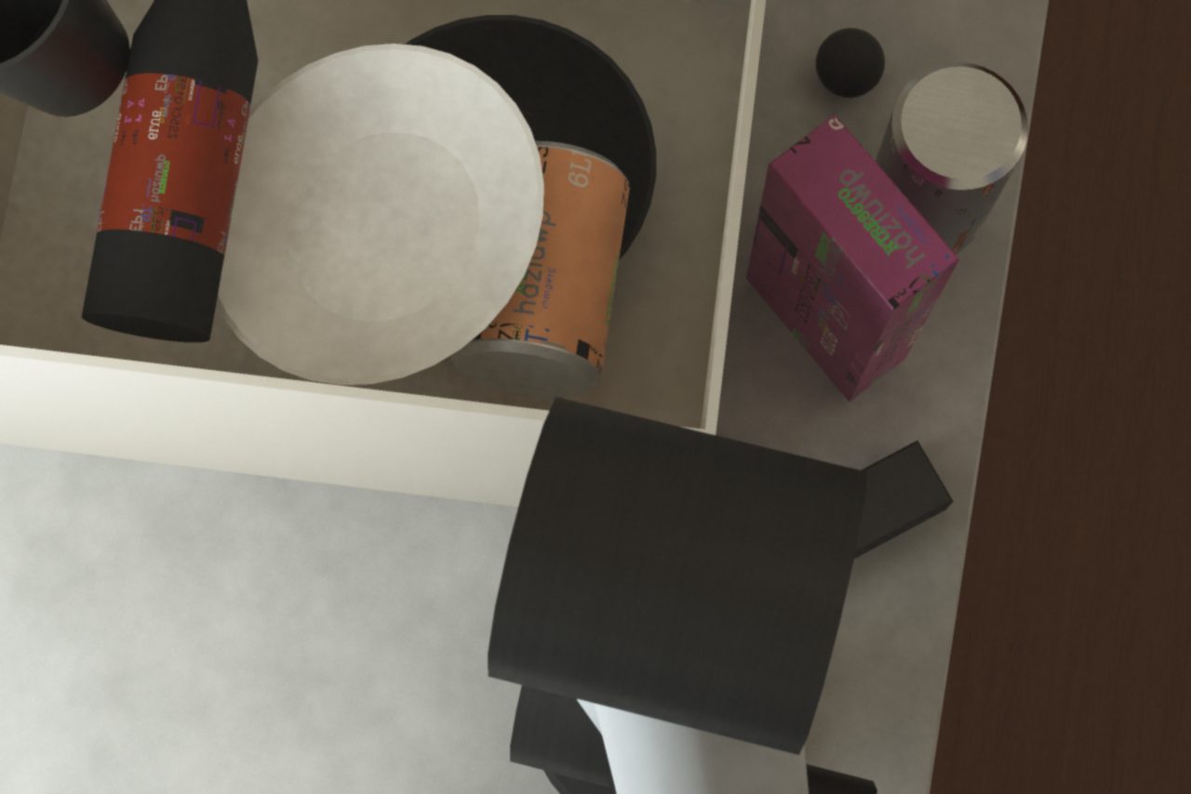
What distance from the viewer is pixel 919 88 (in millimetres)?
953

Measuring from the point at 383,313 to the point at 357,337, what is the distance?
0.018 m

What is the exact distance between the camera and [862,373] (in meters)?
0.982

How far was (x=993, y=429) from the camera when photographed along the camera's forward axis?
6.137 feet

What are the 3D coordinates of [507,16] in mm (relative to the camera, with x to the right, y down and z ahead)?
(-47, -203, 1042)

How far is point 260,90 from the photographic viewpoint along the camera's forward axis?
108.7 cm

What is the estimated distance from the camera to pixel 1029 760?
70.80 inches

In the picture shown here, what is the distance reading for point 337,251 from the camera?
962 millimetres

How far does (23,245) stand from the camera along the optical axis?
42.06 inches

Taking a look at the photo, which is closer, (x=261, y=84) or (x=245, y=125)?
(x=245, y=125)

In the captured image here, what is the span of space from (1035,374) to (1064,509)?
134 millimetres

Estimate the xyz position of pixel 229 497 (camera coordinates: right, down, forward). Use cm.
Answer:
(-19.4, 5.3, 103.7)

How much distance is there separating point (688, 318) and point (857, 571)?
162 millimetres

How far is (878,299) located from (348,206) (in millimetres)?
269

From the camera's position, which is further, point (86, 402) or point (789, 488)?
point (86, 402)

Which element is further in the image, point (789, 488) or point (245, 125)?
point (245, 125)

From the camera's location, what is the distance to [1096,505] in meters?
1.852

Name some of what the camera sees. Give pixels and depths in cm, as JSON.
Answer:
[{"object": "box", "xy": [845, 258], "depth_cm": 87.8}, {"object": "ball", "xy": [849, 62], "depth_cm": 104.9}]
